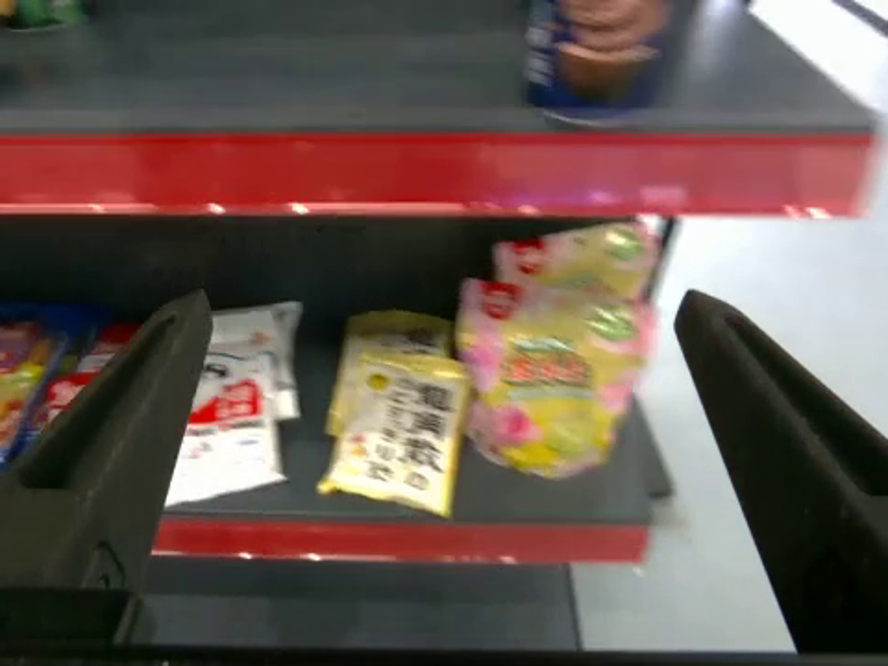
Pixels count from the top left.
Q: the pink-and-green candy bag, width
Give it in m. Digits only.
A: 0.153
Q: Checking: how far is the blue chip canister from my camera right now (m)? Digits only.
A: 0.277
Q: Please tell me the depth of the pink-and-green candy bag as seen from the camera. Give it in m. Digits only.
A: 0.568
